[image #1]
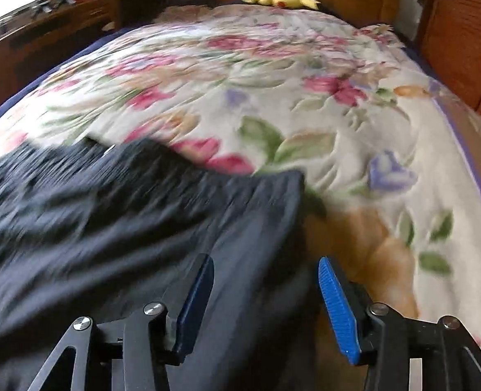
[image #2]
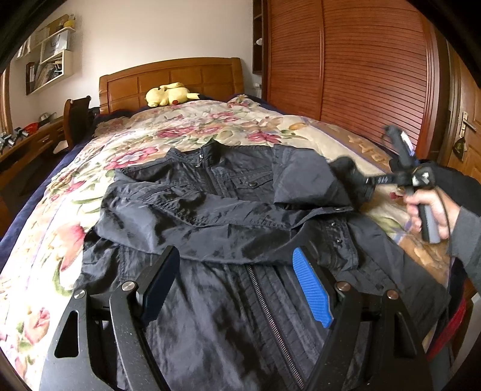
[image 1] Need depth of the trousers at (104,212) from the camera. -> around 19.9 centimeters
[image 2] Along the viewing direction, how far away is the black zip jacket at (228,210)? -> around 32.8 centimeters
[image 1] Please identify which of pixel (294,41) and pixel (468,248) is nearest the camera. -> pixel (468,248)
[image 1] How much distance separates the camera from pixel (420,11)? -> around 98.3 centimeters
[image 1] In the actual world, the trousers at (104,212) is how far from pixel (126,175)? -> around 4.5 centimeters
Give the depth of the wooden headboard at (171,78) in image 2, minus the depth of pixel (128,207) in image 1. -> 114.5 centimeters
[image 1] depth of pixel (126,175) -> around 22.6 centimeters
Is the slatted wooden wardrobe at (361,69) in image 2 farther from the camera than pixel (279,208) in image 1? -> yes
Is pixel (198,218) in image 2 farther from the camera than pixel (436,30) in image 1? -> no
